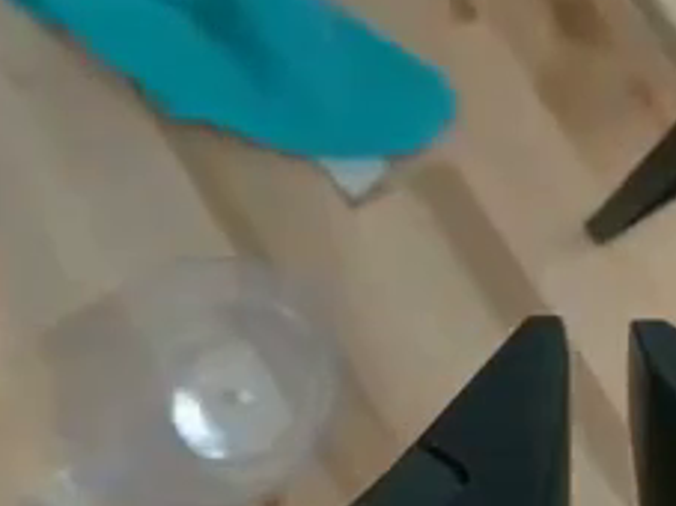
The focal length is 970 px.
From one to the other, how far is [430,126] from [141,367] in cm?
13.4

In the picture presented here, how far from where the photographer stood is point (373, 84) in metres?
0.362

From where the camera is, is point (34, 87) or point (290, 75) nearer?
point (290, 75)

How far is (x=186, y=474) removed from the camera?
1.160 ft

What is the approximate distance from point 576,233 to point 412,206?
0.064 m

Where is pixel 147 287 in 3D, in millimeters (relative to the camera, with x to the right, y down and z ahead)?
(-66, 12, 368)

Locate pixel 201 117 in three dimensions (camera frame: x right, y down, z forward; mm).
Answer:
(-48, -50, 368)

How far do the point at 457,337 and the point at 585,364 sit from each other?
0.049 m

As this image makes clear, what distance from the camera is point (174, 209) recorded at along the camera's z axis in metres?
0.373

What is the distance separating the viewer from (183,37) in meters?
0.346

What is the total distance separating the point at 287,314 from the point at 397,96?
0.090m

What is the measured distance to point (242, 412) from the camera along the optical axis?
0.357m

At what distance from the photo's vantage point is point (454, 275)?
0.366 metres

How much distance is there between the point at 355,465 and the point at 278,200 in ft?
0.331

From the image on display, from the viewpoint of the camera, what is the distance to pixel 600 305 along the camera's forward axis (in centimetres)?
36.3

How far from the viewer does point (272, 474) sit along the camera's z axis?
353 millimetres

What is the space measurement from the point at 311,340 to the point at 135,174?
9.0cm

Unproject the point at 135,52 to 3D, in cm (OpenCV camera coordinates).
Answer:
(-6.8, -7.0, 35.0)

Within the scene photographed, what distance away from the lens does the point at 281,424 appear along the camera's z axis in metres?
0.356
